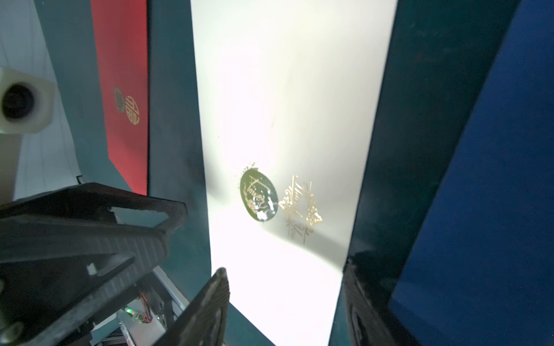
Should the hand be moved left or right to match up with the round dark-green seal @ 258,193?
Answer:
left
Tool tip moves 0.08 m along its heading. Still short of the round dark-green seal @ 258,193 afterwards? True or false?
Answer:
false
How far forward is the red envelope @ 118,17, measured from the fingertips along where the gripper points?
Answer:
approx. 13.8 cm
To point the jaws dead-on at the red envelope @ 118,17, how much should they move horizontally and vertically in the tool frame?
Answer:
14.1 cm left / 12.3 cm up
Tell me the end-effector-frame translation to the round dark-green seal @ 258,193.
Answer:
1.5 cm left / 2.3 cm up / 3.6 cm forward
